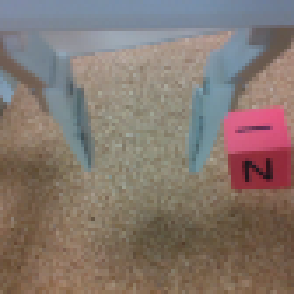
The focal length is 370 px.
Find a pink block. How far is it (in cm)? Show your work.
Pixel: (257, 141)
Edges: (257, 110), (257, 187)
Size in pixels = 187 − 110 = 77 px
Real size ≈ 4.6 cm
Distance from the camera = focal length × real size ÷ size in pixels = 370 × 4.6 ÷ 77 = 22.1 cm
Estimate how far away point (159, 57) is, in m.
0.35
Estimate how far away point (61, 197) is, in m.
0.26
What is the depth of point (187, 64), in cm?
33.2
